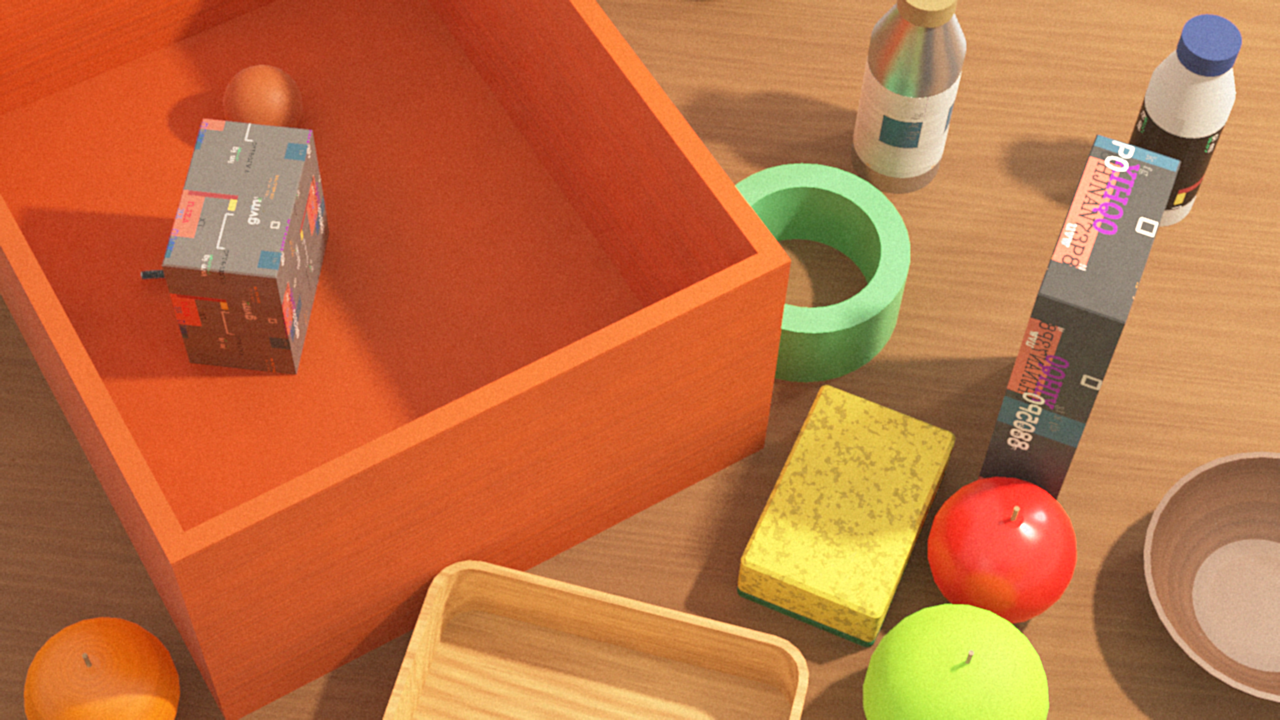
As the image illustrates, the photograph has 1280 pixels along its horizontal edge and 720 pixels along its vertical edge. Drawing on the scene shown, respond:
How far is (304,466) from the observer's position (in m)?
1.109

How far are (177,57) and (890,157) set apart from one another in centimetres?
40.6

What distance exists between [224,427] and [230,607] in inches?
7.40

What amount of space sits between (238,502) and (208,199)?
151 mm

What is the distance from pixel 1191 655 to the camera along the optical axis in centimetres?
102.7

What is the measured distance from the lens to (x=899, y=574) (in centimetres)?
105.5

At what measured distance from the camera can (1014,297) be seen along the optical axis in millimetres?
1176

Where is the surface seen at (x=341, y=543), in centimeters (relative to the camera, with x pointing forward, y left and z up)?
(95.9, 13.0, -8.0)

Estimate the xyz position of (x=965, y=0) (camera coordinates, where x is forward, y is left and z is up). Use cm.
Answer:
(128.5, -19.0, 21.0)

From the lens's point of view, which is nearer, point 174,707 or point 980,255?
point 174,707

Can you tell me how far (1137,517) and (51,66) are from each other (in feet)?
2.074

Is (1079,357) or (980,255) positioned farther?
(980,255)

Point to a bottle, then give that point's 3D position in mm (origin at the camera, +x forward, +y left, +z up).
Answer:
[1190,105], at (1119, -280, 129)

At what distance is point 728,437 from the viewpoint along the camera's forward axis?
3.577ft

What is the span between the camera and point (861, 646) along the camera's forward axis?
42.01 inches

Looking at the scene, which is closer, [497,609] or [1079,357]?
[1079,357]

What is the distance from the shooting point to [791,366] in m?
1.133

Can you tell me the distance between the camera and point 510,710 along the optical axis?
3.419 feet

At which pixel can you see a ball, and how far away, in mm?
(263, 98), 1181 mm
